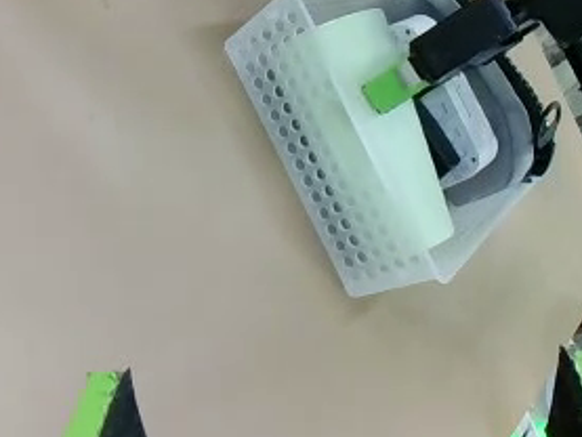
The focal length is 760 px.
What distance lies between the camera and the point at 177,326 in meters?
0.392

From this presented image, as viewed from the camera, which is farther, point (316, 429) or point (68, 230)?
point (316, 429)

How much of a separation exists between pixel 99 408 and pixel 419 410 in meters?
0.431

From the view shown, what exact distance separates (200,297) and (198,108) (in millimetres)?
122

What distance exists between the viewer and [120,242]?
1.254 feet

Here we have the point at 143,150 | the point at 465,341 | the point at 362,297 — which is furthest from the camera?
the point at 465,341

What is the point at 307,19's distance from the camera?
45.2 cm

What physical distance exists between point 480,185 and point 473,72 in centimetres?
9.6

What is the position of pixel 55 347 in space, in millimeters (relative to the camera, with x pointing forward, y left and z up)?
(333, 106, -60)

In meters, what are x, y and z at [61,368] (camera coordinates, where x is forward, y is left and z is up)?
(0.332, 0.103, -0.069)

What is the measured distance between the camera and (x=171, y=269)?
0.401 m

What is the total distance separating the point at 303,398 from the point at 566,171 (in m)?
0.644

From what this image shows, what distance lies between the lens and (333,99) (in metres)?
0.460

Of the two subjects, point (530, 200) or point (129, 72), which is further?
point (530, 200)

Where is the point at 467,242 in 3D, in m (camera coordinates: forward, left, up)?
(0.506, -0.119, -0.017)

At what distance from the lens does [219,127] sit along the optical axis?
1.544 ft

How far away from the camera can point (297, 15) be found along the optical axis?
45.4 centimetres

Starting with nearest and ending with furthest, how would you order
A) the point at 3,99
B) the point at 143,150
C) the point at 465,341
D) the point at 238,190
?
the point at 3,99 < the point at 143,150 < the point at 238,190 < the point at 465,341

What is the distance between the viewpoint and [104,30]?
16.57 inches

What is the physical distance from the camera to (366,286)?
0.499 m

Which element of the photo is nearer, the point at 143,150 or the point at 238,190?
the point at 143,150

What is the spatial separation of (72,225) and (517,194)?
37.6cm

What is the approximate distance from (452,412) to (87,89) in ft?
1.163
